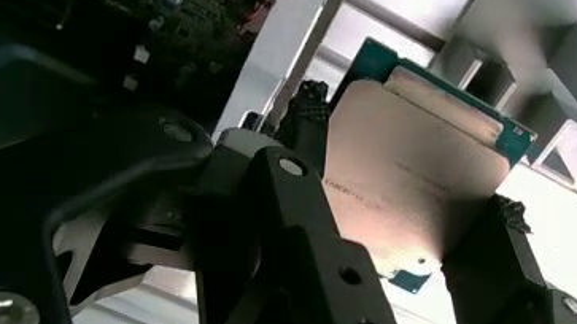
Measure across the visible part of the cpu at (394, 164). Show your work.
Actual span ≈ 4.1 cm
Edge pixels: (327, 124), (477, 214)
Span in pixels = sqrt((477 - 327)^2 + (214 - 124)^2) = 175 px
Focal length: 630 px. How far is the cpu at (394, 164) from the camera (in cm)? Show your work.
Distance = focal length * actual span / span in pixels = 630 * 4.1 / 175 = 14.8 cm
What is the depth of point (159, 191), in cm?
10.0
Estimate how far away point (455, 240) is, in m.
0.15
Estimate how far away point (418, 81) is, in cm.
13.5
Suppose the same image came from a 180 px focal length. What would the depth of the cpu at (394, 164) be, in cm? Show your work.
Distance = focal length * actual span / span in pixels = 180 * 4.1 / 175 = 4.2 cm
